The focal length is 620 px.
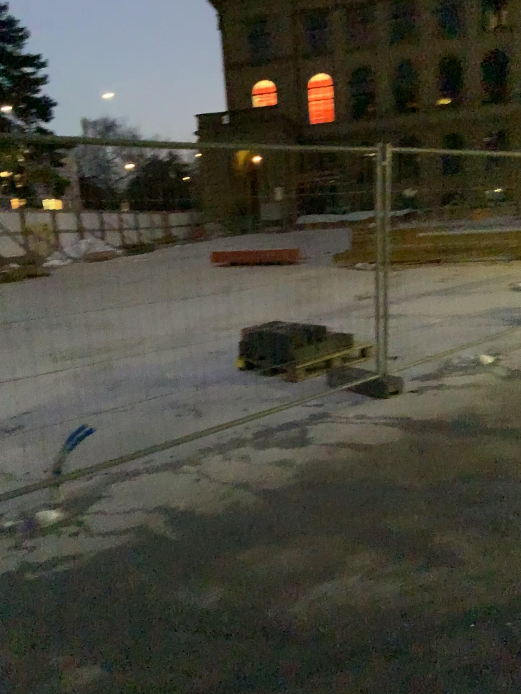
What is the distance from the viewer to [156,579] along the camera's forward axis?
265 cm

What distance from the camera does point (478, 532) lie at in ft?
9.46

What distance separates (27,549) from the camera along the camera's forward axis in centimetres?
293

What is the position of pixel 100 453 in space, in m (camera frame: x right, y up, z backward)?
(-1.02, -0.68, -3.96)

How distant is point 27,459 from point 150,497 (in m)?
1.06

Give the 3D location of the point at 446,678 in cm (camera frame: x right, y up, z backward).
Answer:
(61, -108, -202)

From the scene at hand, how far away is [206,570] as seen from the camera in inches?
106

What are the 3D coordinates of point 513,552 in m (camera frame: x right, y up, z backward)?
(1.11, -0.90, -2.70)

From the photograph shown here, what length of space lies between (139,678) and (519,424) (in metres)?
3.09

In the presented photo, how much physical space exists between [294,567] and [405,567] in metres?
0.47

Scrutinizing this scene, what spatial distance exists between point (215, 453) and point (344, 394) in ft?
4.17

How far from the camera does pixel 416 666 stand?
2.07m

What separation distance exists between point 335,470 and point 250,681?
5.55ft

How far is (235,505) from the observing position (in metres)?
3.26

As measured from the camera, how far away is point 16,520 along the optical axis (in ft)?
10.5

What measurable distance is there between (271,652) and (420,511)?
1230 millimetres

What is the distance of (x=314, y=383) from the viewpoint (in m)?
4.57

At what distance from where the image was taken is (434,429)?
4197 millimetres
